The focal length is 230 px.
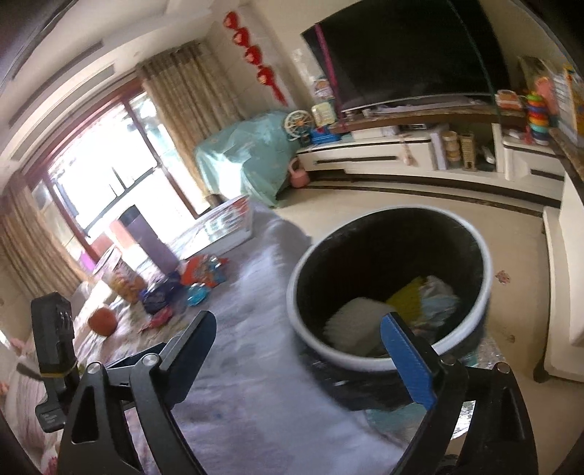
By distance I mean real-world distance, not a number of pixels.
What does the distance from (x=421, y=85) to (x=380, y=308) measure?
1.259 m

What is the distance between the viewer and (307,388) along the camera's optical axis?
0.162 meters

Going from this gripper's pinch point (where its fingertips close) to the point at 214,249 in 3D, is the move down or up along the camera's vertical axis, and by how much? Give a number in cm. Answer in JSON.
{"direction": "up", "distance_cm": 4.2}

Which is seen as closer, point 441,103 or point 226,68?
point 441,103

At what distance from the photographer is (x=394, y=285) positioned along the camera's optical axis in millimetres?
303

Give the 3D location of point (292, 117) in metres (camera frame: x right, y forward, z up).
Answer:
(-0.028, 1.584, 1.076)

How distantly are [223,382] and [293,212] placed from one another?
1463 mm

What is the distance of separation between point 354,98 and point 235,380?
1.572 metres

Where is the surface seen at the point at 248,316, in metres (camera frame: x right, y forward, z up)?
(-0.056, 0.253, -0.075)

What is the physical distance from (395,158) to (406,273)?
1088 millimetres

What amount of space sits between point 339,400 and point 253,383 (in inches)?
3.22

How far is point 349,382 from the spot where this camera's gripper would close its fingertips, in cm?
7.1

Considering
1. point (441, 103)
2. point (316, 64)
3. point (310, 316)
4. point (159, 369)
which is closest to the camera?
point (159, 369)

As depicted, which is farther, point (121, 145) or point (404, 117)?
point (121, 145)

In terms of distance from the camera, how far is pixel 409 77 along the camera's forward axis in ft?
2.744

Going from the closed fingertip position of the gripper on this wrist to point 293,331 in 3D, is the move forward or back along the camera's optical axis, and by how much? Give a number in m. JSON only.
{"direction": "forward", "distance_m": 0.080}

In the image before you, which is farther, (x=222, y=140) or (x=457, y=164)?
(x=222, y=140)

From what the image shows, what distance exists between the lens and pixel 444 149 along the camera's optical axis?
0.888 meters

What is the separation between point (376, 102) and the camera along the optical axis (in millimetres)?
1112

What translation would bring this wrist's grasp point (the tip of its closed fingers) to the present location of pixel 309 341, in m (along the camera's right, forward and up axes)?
(0.009, 0.038, -0.034)

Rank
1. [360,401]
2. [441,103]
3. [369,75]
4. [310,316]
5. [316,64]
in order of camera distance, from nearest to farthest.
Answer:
[360,401], [310,316], [441,103], [369,75], [316,64]

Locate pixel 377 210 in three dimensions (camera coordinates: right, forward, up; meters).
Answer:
(0.101, 0.266, 0.051)

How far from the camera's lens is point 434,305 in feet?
0.699

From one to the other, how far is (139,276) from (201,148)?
1923mm

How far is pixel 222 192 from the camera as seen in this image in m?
2.084

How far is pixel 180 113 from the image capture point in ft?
6.027

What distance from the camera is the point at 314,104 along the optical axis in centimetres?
164.6
